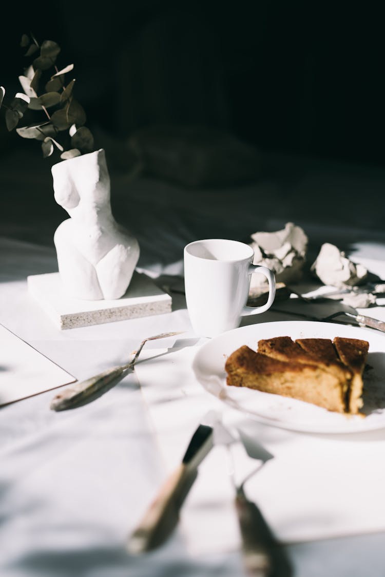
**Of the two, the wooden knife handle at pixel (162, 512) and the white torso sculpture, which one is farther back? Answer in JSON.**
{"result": "white torso sculpture"}

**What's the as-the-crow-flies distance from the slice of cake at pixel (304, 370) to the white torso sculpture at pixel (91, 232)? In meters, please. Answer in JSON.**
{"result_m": 0.298}

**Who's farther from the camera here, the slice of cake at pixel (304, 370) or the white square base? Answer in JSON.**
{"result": "white square base"}

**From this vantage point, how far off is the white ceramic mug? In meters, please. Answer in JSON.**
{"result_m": 0.832}

